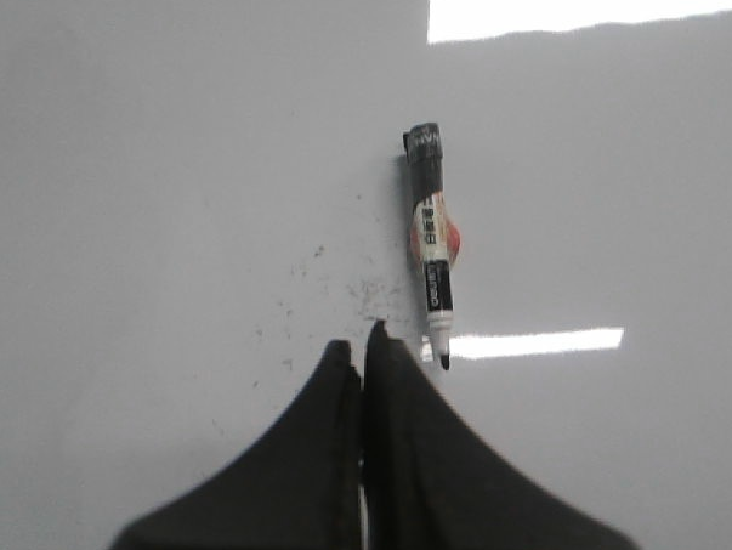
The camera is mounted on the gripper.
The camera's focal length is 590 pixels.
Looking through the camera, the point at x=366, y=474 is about 11.4 centimetres away.
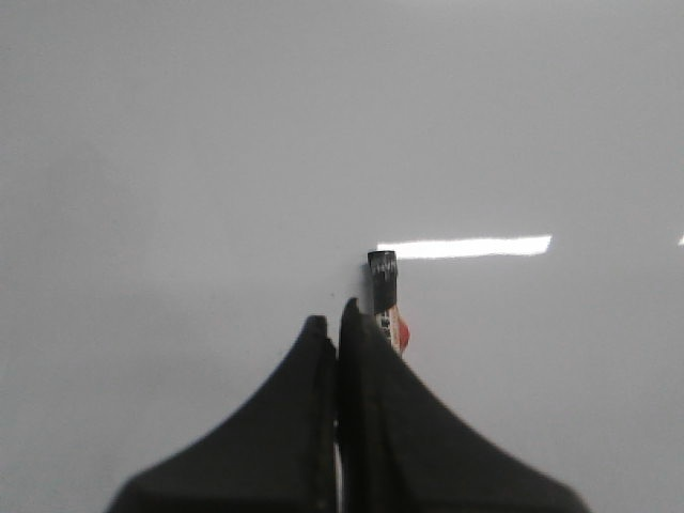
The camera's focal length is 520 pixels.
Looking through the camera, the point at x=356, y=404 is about 9.2 centimetres away.
